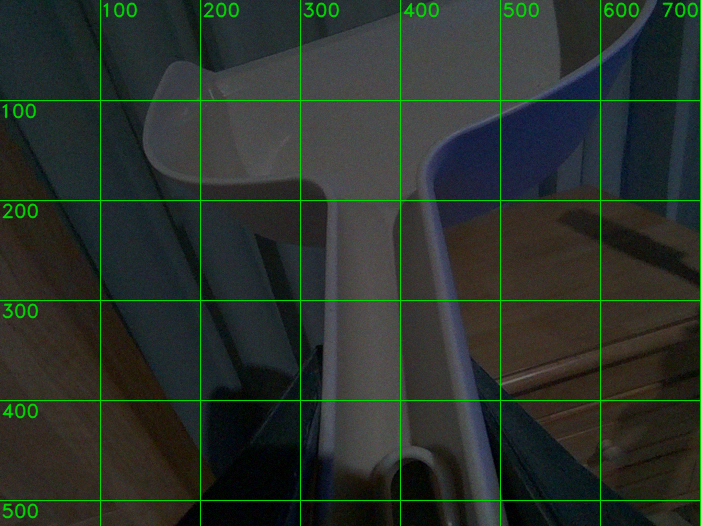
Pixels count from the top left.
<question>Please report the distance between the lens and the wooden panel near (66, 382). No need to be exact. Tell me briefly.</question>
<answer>Maybe 0.32 m.</answer>
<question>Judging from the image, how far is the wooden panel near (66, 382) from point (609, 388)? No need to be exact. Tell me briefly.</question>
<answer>Somewhere around 0.54 m.</answer>
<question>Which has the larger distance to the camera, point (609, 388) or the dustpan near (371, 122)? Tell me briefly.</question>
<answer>Farther: point (609, 388)</answer>
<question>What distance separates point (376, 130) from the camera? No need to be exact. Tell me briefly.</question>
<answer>Depth: 0.22 m.</answer>
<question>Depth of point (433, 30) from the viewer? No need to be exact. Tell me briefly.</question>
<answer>It's roughly 0.23 m from the lens.</answer>
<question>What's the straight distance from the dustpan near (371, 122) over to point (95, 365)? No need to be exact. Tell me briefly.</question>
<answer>~0.27 m</answer>
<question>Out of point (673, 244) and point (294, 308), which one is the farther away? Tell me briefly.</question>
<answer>Point (294, 308), by depth.</answer>
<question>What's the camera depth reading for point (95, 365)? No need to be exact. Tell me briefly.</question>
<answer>Point (95, 365) sits about 0.32 m away.</answer>
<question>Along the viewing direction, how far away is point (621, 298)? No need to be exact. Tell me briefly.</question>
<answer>0.51 m.</answer>
